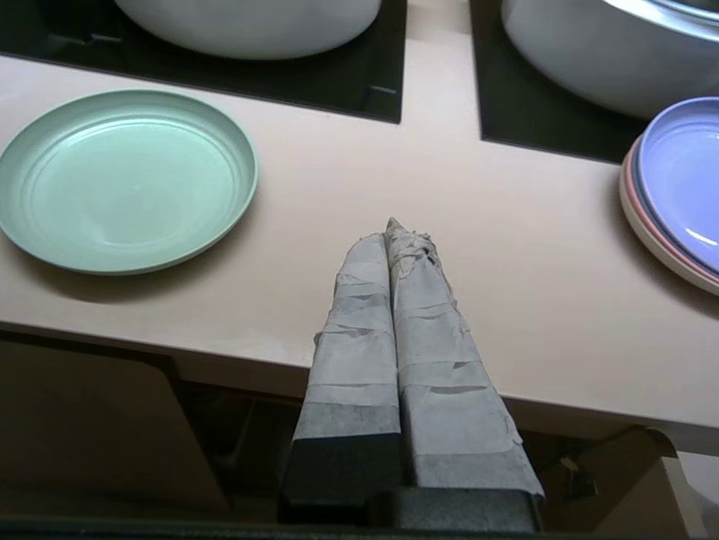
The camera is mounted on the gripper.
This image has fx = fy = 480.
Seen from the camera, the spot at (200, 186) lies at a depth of 0.40 m.
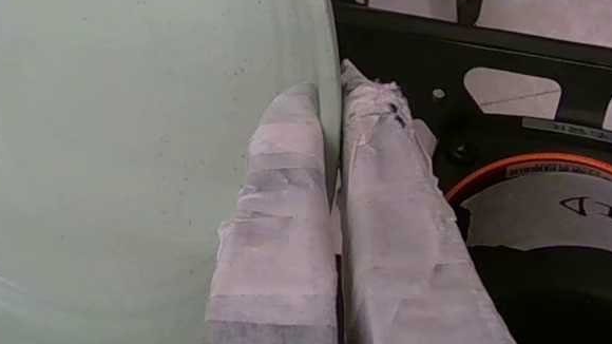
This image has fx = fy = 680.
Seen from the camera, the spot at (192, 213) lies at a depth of 0.18 m.
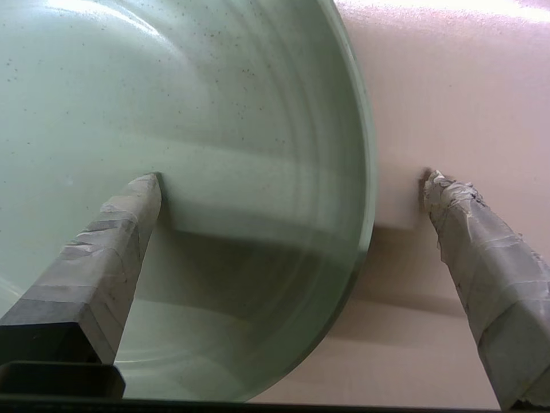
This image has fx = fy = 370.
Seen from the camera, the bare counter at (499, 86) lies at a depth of 0.11 m.
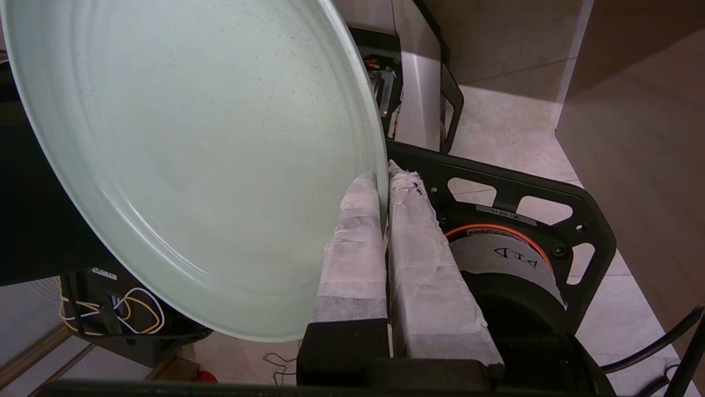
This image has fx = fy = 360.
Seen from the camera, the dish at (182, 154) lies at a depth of 0.19 m.
